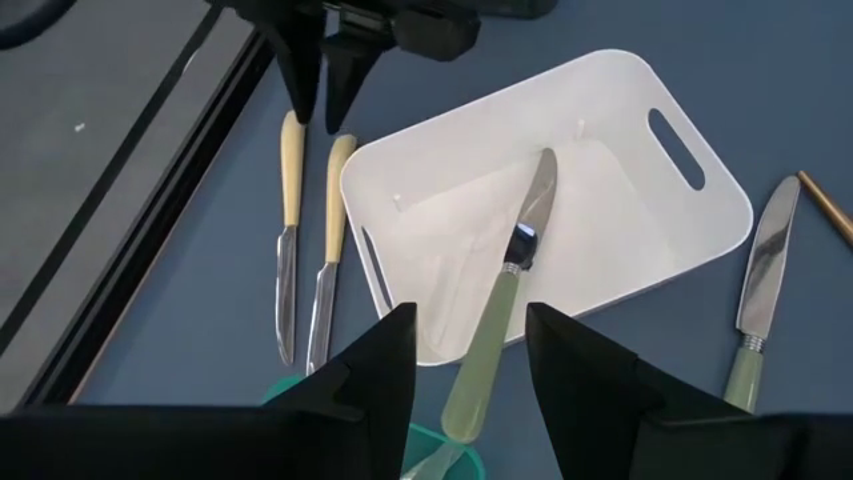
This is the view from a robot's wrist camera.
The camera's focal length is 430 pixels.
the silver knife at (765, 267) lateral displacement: 20.5 cm right
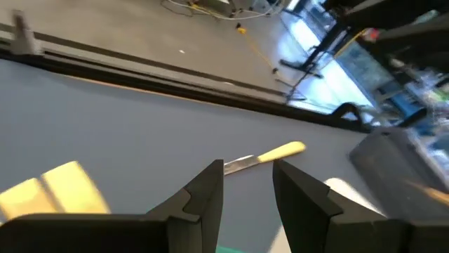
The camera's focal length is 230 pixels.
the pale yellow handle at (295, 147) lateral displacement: 10.6 cm right
